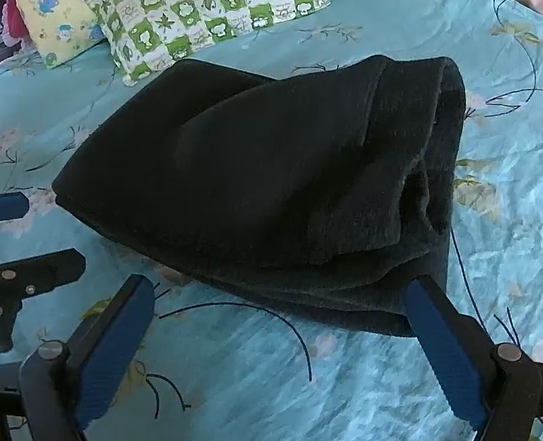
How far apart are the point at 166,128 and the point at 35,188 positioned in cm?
20.2

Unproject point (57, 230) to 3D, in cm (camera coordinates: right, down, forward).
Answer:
(-17.7, 1.3, 25.3)

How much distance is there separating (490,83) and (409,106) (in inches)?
9.12

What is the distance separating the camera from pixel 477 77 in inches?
11.49

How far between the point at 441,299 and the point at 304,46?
1.276 feet

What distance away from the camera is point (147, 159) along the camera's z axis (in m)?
0.193

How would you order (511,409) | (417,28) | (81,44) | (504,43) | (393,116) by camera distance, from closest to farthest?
(511,409)
(393,116)
(504,43)
(417,28)
(81,44)

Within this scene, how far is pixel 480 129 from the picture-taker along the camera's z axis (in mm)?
246

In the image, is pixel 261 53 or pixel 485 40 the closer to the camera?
pixel 485 40

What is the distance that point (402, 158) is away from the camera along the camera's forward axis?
130 millimetres

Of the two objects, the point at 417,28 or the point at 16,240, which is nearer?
the point at 16,240

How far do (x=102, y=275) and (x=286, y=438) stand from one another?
0.507 feet

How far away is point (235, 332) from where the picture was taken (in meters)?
0.180

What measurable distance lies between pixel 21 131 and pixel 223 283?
16.49 inches

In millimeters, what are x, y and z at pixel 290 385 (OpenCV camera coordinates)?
(8, 80, 156)

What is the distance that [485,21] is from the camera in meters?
0.327

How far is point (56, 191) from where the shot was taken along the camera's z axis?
0.209 metres

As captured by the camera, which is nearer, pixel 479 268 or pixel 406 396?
pixel 406 396

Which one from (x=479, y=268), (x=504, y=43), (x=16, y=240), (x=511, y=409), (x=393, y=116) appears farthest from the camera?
(x=504, y=43)

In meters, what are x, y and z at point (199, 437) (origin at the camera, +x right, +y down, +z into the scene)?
(-0.034, 0.105, 0.143)

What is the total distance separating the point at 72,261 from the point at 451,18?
47.1 centimetres

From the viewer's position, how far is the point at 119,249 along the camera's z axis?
23.0 cm

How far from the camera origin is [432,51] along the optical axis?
0.332m
